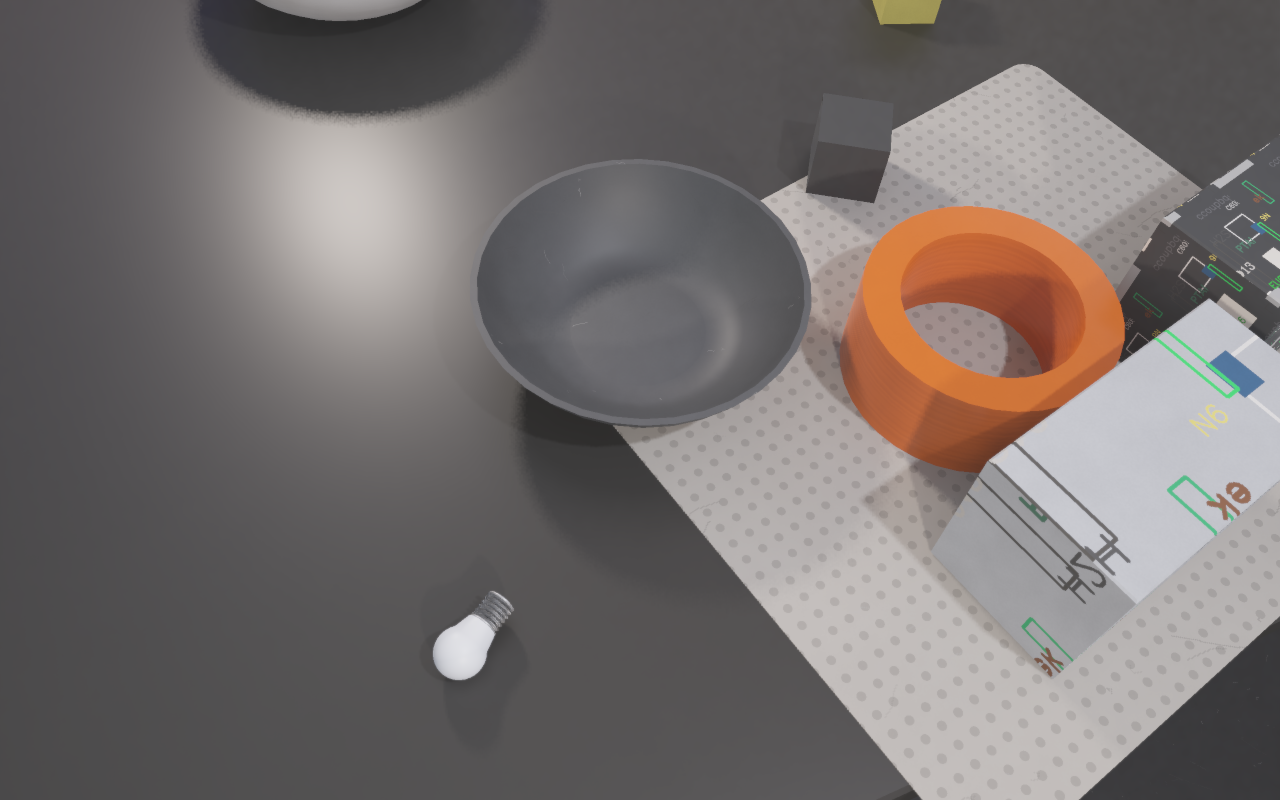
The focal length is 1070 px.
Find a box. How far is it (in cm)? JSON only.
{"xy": [1120, 486], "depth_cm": 36.3}
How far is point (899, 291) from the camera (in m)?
0.440
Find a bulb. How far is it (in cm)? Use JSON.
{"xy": [471, 638], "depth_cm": 38.3}
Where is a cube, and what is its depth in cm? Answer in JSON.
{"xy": [850, 148], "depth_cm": 50.7}
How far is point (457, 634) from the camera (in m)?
0.383
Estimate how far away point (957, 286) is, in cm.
49.0
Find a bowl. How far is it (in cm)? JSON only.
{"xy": [640, 292], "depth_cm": 49.0}
